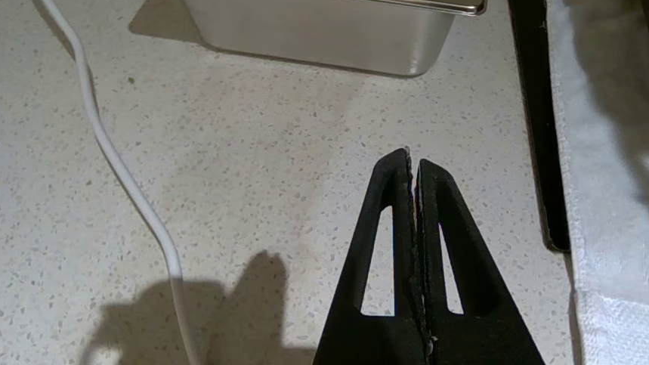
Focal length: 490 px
### How far into the scene is point (298, 320), counting from the camera? Measure in cm. Number only.
29.7

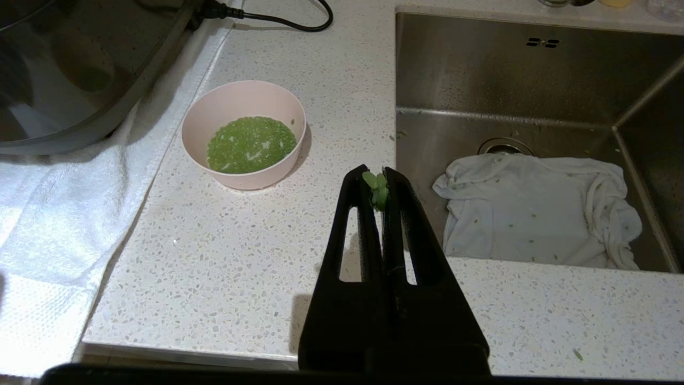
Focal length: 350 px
### How far into the scene is the bowl at (243, 91), counting from the camera? Measure in cm. Number only.
36.0

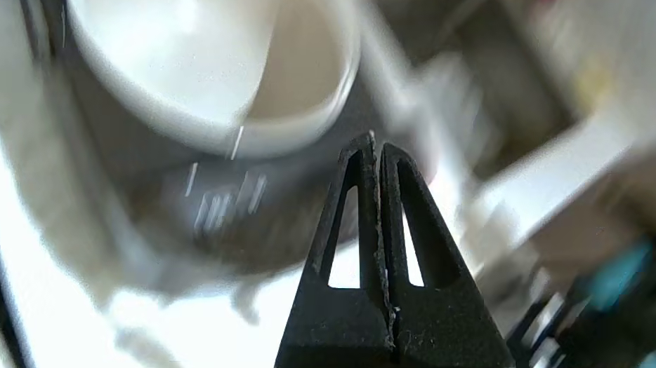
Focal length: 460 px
### How far into the scene is point (592, 64), counting from the camera? Measure in cm. Number only.
107.6

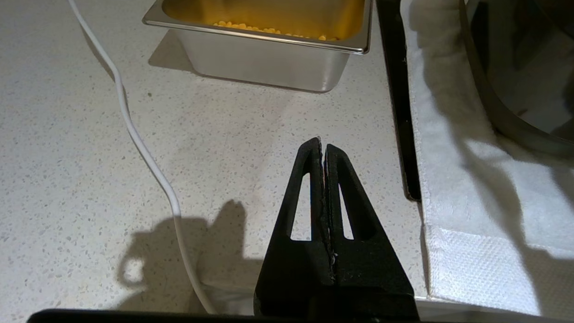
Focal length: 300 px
### How far into the scene is point (269, 71), counting from the camera? Measure in cm. Number only.
38.7

